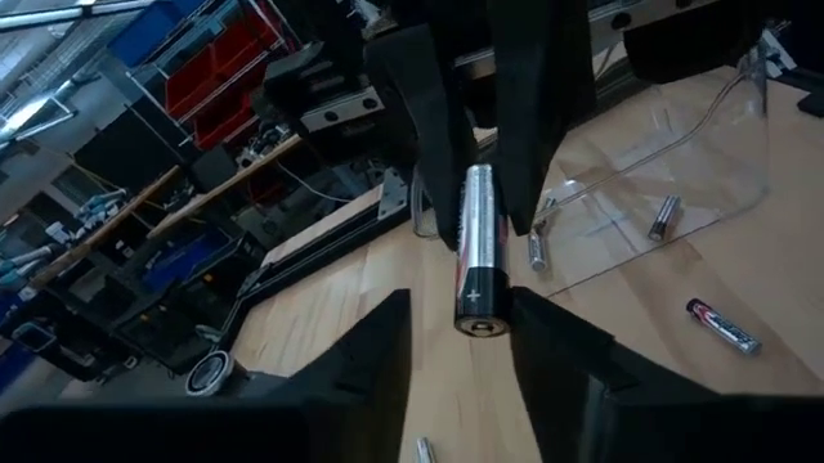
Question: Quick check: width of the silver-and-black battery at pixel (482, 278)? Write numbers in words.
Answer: one centimetre

